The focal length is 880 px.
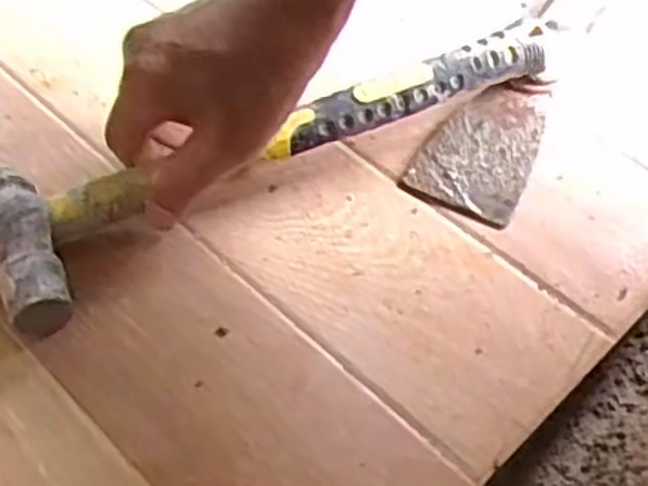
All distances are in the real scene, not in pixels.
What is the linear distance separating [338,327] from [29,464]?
0.504 feet

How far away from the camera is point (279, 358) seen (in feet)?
1.360

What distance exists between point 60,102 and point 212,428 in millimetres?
237

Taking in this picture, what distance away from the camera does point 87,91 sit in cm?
52.3

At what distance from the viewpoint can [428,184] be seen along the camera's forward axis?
473 millimetres

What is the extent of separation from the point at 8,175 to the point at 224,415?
0.556 feet

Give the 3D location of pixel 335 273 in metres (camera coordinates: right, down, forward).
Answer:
(0.006, 0.015, 0.442)

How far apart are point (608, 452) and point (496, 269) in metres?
0.101

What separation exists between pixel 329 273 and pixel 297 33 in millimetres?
120

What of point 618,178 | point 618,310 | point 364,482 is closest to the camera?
point 364,482

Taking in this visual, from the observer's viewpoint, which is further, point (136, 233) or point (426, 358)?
point (136, 233)

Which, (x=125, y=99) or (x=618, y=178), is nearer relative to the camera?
(x=125, y=99)

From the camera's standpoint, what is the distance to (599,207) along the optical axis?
46.5 cm

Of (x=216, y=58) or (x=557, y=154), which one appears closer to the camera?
(x=216, y=58)

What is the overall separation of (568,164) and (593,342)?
0.110 meters

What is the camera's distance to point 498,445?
38.9 centimetres

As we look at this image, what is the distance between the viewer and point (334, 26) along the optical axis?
0.401m

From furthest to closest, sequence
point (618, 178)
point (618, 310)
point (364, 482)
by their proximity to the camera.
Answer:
point (618, 178) → point (618, 310) → point (364, 482)

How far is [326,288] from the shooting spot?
437 mm

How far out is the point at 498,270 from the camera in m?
0.443

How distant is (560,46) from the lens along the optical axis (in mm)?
513

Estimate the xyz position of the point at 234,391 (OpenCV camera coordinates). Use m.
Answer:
(-0.041, 0.068, 0.405)

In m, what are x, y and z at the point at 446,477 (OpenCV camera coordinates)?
(0.053, 0.101, 0.380)
